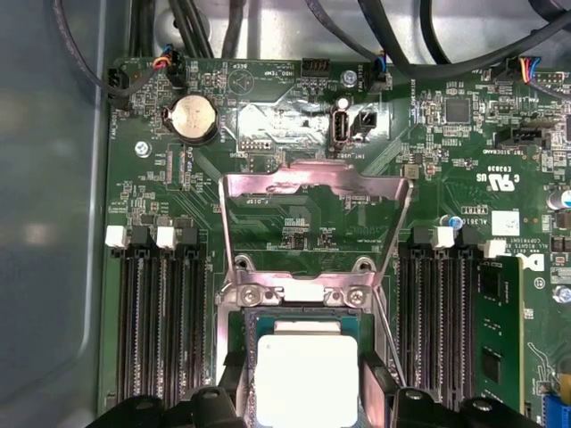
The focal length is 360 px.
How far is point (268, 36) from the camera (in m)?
0.181
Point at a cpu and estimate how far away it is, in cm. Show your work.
Pixel: (307, 380)
Opposite edges: (253, 374), (358, 374)
Size in the image = 358 − 253 = 105 px
True size ≈ 4.1 cm
Distance = focal length × true size ÷ size in the image = 360 × 4.1 ÷ 105 = 14.1 cm
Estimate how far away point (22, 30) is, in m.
0.112
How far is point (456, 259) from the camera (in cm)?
15.5
